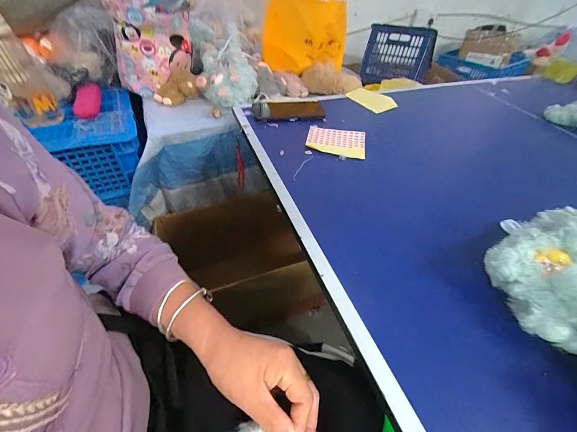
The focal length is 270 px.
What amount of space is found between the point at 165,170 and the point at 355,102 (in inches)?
20.37

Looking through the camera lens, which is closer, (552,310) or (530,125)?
(552,310)

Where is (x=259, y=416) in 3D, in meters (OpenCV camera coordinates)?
(-0.027, 0.185, 0.245)

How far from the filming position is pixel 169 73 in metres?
0.684

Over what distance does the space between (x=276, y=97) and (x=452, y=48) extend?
2.092 m

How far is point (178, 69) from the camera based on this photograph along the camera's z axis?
0.687 metres

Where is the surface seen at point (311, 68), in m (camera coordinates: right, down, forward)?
(0.063, -0.409, 0.740)

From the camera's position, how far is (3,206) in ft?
0.608

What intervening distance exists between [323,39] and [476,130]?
470 millimetres

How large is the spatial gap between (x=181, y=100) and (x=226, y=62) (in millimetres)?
164

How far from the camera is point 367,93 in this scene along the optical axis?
2.416 feet

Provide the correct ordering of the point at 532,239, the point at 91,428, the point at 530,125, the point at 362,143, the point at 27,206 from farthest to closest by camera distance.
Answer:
the point at 530,125
the point at 362,143
the point at 532,239
the point at 91,428
the point at 27,206

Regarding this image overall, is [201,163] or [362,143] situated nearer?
[362,143]

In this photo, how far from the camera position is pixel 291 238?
0.884m

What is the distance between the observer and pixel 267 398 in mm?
249

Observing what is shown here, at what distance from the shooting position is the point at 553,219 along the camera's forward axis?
1.141ft

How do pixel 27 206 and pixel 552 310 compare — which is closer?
pixel 27 206

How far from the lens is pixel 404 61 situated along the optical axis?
157.0 centimetres

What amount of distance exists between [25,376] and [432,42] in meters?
1.834

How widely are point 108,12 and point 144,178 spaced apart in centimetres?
42.2

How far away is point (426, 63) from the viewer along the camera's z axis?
1.606 meters

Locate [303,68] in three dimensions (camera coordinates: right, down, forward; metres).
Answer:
(0.041, -0.418, 0.756)

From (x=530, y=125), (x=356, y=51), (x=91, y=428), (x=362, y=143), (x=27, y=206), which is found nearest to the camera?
(x=27, y=206)
